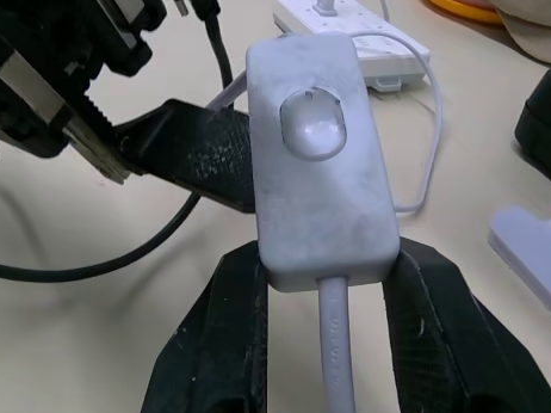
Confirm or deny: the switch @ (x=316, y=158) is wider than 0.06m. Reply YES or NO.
NO
